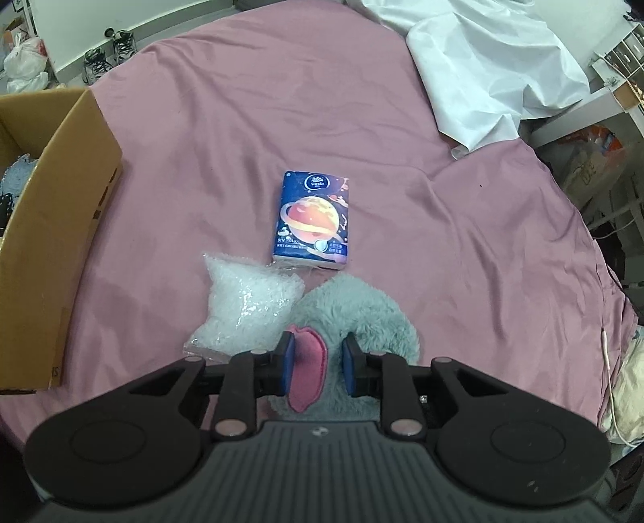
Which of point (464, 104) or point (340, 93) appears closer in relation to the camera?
point (340, 93)

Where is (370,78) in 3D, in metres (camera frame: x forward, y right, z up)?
(0.310, 0.062, 0.231)

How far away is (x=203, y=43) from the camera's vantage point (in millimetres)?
273

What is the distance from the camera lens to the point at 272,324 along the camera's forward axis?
0.600 feet

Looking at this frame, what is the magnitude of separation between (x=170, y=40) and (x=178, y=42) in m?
0.01

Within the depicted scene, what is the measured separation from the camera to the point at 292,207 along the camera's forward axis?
0.21 metres

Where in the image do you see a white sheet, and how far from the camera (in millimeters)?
(483, 60), 387 millimeters

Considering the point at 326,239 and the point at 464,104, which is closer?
the point at 326,239

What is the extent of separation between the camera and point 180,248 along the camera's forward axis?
0.20 m

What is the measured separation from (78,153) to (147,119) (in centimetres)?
11.3

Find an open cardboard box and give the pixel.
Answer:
[60, 225]

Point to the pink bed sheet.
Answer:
(262, 121)

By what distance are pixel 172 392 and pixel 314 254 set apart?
142 mm

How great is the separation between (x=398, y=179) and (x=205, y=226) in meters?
0.17

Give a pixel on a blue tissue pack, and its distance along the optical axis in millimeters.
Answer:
(312,221), 208 millimeters

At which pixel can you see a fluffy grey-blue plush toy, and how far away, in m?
(362,314), 0.150 m

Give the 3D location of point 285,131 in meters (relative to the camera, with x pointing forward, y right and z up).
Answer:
(0.254, -0.031, 0.126)

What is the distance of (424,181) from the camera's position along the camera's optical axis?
0.26 meters

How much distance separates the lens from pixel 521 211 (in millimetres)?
297

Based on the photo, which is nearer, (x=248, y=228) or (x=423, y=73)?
(x=248, y=228)

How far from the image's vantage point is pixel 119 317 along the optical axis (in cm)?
17.8

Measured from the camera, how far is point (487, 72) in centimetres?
39.4
